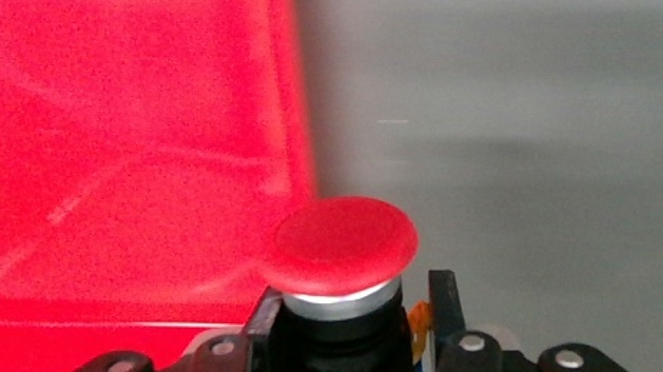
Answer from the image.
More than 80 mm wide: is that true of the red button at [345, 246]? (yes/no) no
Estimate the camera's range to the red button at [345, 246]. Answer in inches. 4.8 in.
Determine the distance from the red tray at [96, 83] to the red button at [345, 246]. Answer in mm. Best guess: 191 mm.
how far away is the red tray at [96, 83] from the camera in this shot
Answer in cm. Maybe 25.7 cm.
